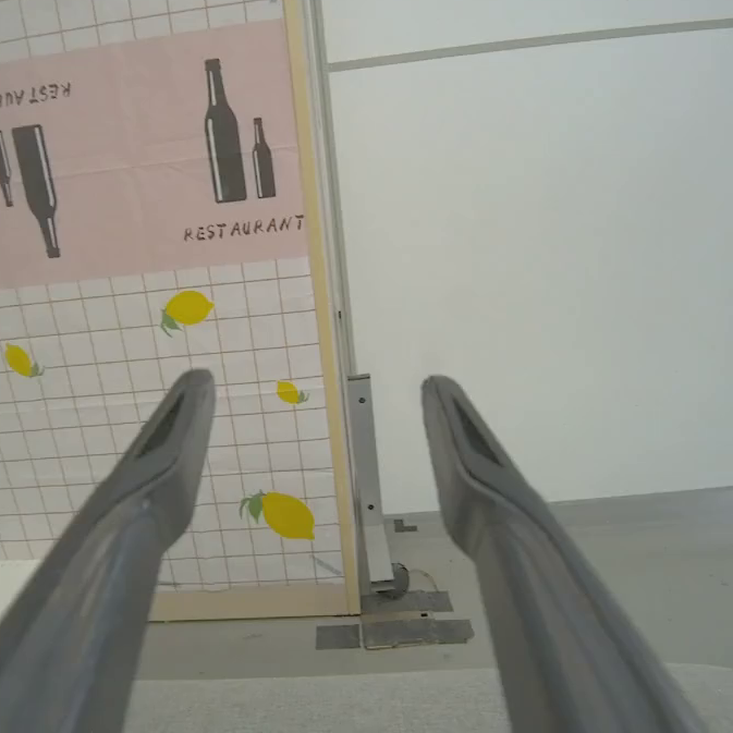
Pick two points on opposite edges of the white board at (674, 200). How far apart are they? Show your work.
Actual span ≈ 80.8 cm
Edge pixels: (660, 36), (700, 487)
Apparent span = sqrt((700 - 660)^2 + (487 - 36)^2) = 453 px
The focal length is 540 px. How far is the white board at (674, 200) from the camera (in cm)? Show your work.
Distance from the camera = focal length * actual span / apparent span = 540 * 80.8 / 453 = 96.3 cm
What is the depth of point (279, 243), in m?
0.775
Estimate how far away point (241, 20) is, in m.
0.708
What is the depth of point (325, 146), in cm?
85.2
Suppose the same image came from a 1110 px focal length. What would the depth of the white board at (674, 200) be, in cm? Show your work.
Distance from the camera = focal length * actual span / apparent span = 1110 * 80.8 / 453 = 198.0 cm
